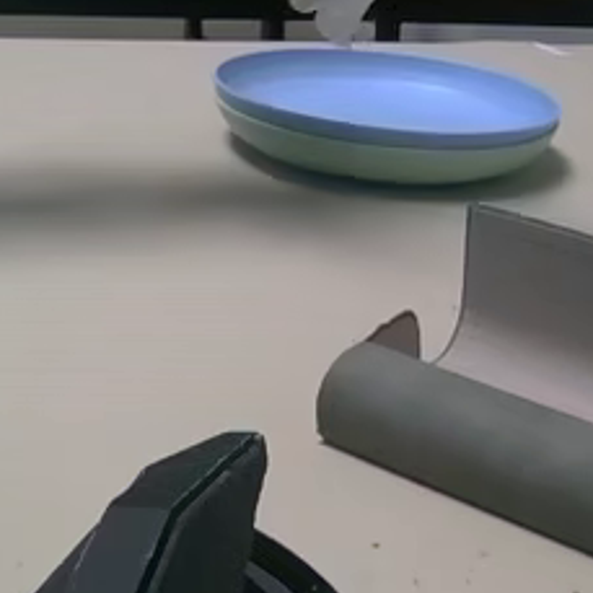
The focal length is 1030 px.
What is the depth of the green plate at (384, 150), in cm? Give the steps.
Real size ~ 14.5 cm
Edges: (236, 136), (527, 164)
Size in pixels = sqrt((527 - 236)**2 + (164 - 136)**2) = 292 px
Depth = focal length * real size / size in pixels = 1030 * 14.5 / 292 = 51.1 cm
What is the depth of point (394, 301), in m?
0.385
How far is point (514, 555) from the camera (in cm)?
25.8
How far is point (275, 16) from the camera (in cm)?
121.7
